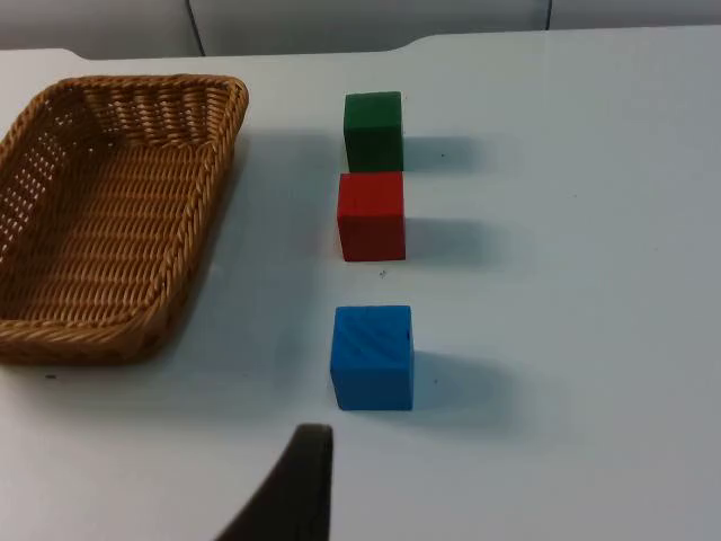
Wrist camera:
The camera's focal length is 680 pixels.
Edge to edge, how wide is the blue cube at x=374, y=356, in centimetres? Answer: Maybe 5.0 centimetres.
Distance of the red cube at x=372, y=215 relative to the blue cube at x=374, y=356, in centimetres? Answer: Around 12.7 centimetres.
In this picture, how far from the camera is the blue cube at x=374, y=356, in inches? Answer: The depth is 16.5 inches.
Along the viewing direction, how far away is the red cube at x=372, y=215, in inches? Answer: It's about 19.8 inches away.
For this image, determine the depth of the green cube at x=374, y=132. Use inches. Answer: It's 22.3 inches away.
